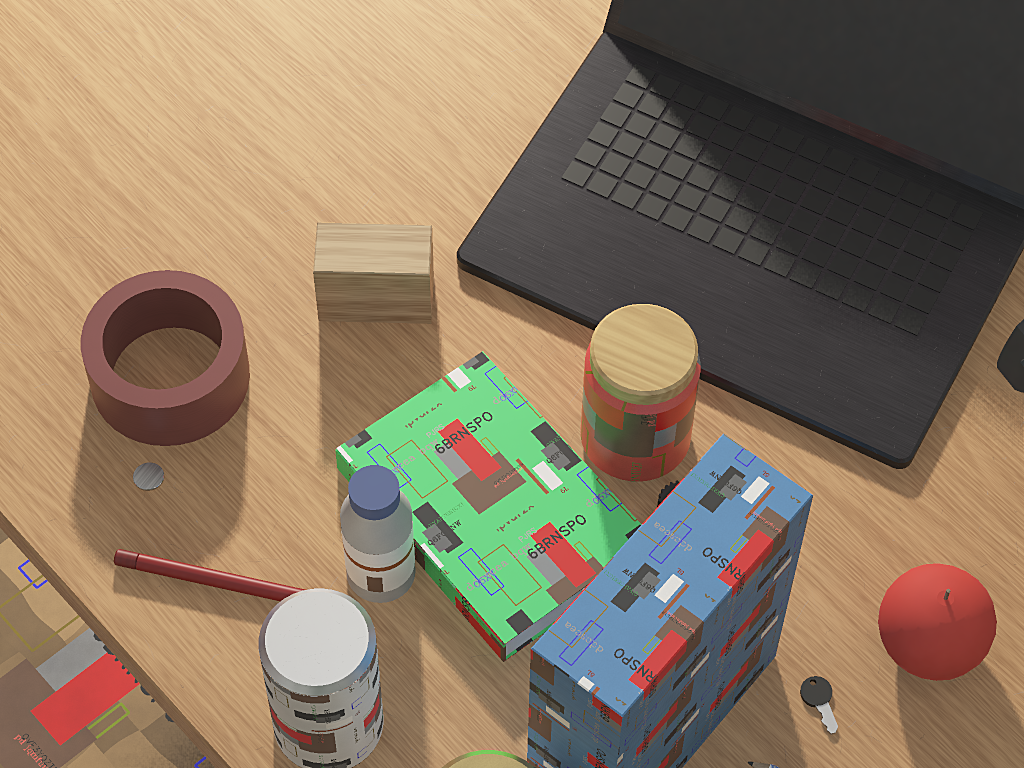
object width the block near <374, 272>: 0.08 m.
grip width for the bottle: 0.04 m.
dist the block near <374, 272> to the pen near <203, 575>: 0.22 m.
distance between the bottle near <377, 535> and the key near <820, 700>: 0.29 m.
